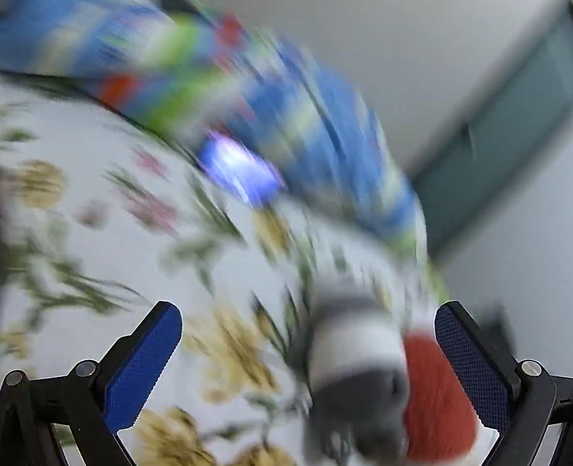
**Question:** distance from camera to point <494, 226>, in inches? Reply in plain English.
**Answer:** Measured from the camera, point <494, 226> is 71.7 inches away.

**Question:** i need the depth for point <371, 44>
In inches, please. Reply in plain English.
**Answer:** In camera coordinates, point <371, 44> has a depth of 39.0 inches.

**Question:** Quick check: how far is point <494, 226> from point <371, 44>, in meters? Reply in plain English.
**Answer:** Point <494, 226> and point <371, 44> sit about 1.599 meters from each other.

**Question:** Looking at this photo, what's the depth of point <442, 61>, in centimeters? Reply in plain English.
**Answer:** The distance from the camera to point <442, 61> is 104.3 centimeters.

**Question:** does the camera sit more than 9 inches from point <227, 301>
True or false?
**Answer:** True

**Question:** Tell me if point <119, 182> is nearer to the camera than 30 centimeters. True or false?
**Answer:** False

